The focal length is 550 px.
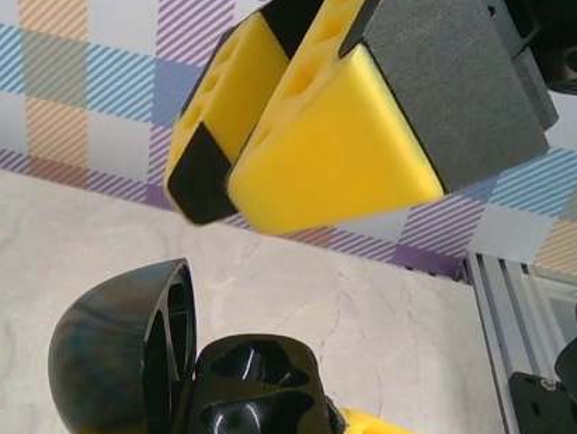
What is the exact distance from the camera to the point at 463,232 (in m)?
0.73

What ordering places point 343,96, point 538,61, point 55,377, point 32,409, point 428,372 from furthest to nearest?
point 428,372
point 32,409
point 538,61
point 343,96
point 55,377

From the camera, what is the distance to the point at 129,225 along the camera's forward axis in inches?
25.33

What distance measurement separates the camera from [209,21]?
0.64 meters

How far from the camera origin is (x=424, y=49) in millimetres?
103

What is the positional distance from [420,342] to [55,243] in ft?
1.32

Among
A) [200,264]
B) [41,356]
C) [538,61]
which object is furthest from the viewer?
[200,264]

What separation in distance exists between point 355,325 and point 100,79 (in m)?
0.44

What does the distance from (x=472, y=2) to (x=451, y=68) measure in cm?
1.3

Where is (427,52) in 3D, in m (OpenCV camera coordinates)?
(0.025, -0.030, 0.103)

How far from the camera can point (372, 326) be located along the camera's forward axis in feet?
1.90

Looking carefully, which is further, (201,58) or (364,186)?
(201,58)

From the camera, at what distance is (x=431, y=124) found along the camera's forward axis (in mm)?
104

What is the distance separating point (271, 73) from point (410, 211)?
1.924ft

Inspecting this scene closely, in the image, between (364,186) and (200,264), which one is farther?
(200,264)

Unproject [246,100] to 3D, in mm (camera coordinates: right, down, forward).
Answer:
(-12, -33, 159)

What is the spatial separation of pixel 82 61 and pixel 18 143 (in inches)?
6.57

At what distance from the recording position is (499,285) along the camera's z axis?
68.9cm

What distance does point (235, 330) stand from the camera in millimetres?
532

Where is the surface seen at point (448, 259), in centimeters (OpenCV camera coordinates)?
(21.4, 5.7, 75.5)

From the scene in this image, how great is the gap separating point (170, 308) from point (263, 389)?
0.068 feet

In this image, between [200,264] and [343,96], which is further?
[200,264]

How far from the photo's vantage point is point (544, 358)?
1.939 feet
